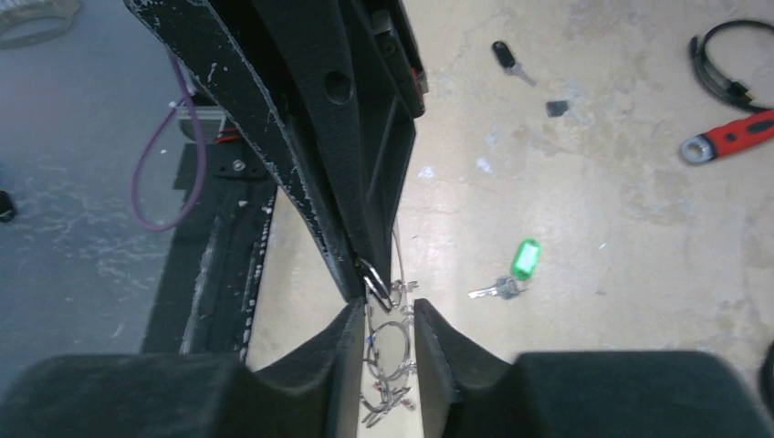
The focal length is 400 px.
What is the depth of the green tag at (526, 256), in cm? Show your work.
Physical size ≈ 4.9 cm
Edges: (518, 279), (533, 239)
Size in the image = √((533 - 518)² + (279 - 239)²) = 43 px
Distance from the camera = focal length · physical size / size in the image = 400 · 4.9 / 43 = 45.6 cm
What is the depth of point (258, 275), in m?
0.444
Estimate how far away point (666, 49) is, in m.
0.531
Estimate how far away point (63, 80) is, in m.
0.563
